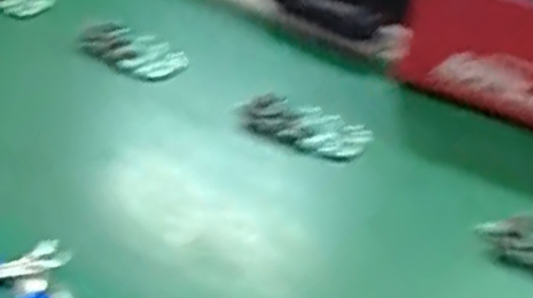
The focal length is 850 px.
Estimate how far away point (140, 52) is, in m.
0.711
